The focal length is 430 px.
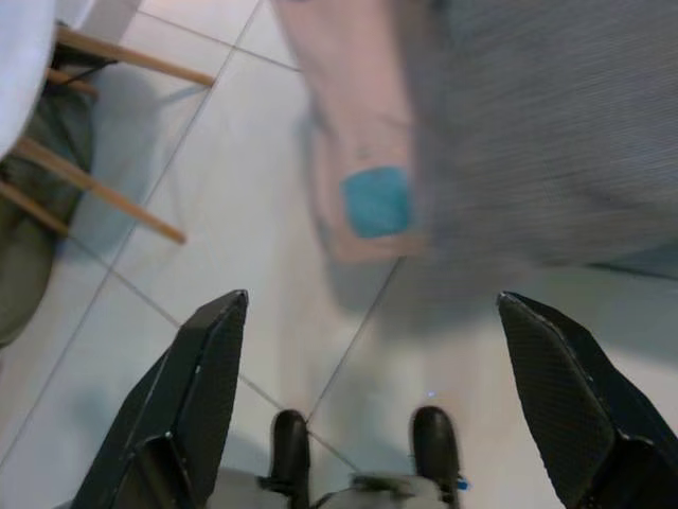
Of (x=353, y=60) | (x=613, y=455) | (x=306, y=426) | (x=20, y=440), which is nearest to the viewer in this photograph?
(x=613, y=455)

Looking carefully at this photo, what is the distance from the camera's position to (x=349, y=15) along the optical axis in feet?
0.901

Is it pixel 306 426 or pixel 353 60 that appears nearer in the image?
pixel 353 60

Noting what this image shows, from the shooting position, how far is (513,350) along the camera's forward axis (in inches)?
4.12

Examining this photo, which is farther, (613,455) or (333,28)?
(333,28)

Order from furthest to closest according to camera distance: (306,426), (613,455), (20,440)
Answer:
(20,440), (306,426), (613,455)

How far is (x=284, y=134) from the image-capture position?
897 millimetres

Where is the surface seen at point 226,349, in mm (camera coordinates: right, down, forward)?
(-24, 22, 92)

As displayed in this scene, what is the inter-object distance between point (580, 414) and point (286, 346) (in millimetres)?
750

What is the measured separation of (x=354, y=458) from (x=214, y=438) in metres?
0.702

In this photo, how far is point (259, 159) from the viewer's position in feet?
2.973

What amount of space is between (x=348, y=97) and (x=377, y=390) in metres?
0.558

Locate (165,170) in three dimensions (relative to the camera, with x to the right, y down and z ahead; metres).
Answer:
(-0.394, -0.176, 0.994)

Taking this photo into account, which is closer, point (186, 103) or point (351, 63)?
point (351, 63)

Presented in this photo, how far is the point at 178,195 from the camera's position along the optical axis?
96.5 centimetres

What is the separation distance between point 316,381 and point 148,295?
0.440 metres

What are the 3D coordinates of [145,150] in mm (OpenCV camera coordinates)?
(-457, -230, 1029)

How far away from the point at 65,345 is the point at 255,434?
0.553 m

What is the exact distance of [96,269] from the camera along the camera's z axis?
101.5 centimetres

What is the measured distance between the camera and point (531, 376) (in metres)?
0.094

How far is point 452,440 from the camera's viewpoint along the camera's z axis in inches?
25.47

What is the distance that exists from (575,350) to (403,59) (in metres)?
0.212

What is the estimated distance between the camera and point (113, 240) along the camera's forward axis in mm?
1012
